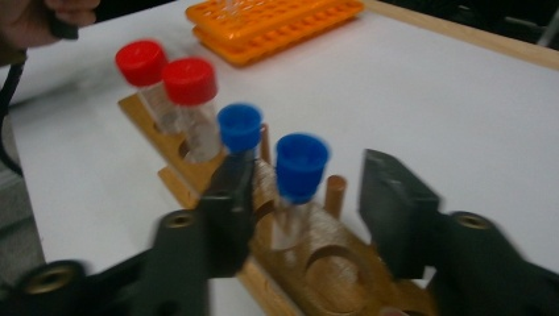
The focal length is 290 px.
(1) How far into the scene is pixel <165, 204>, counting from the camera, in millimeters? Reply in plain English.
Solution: Pixel <165, 204> appears at a camera distance of 229 millimeters.
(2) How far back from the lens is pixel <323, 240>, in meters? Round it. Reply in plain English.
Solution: The estimated depth of pixel <323, 240> from the camera is 0.09 meters.
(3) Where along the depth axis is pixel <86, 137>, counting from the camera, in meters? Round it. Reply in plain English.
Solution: Relative to the camera, pixel <86, 137> sits at a depth of 0.29 meters.
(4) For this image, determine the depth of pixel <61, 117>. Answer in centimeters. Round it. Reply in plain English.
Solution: Pixel <61, 117> has a depth from the camera of 32 centimeters.
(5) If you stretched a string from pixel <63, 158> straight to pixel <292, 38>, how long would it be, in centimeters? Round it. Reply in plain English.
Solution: Measured in 3D, the distance from pixel <63, 158> to pixel <292, 38> is 29 centimeters.
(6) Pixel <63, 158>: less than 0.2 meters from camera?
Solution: no
